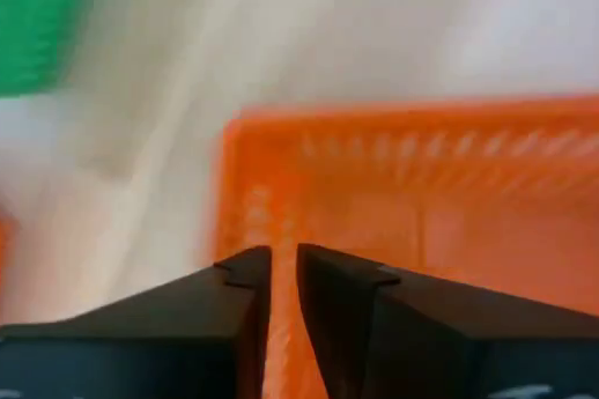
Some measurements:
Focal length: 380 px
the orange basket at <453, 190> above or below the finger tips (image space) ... above
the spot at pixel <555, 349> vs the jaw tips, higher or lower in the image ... lower
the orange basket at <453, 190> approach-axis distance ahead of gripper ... 2.4 centimeters
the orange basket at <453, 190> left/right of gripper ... right
